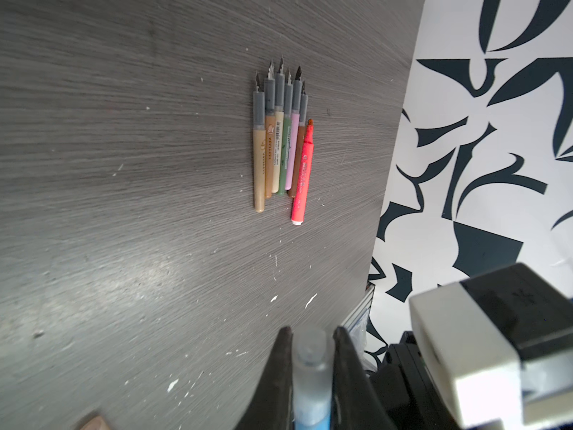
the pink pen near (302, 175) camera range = 29.0 cm
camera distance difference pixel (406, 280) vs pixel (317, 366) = 58.4 cm
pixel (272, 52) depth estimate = 22.4 cm
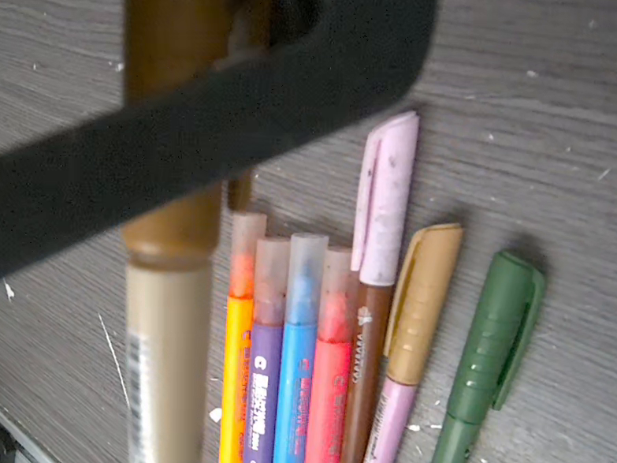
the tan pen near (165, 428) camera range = 6.5 cm
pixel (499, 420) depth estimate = 21.5 cm
